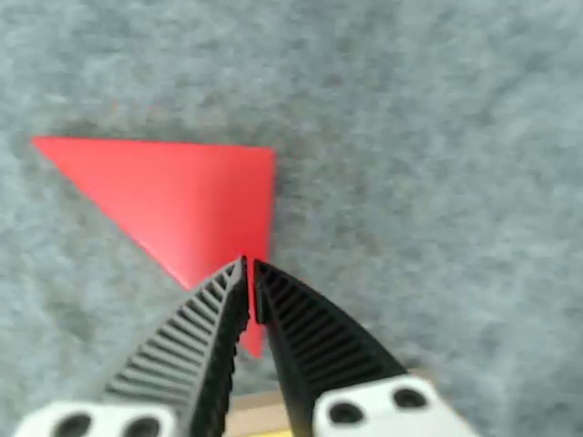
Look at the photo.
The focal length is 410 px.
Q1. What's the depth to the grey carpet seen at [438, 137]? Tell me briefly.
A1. Looks like 12.1cm.

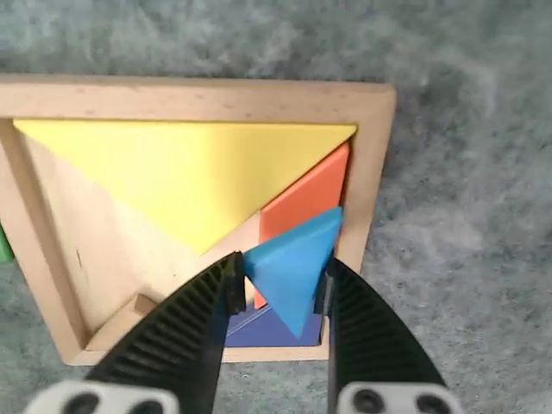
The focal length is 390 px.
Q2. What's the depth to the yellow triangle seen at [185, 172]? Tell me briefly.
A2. Looks like 12.1cm.

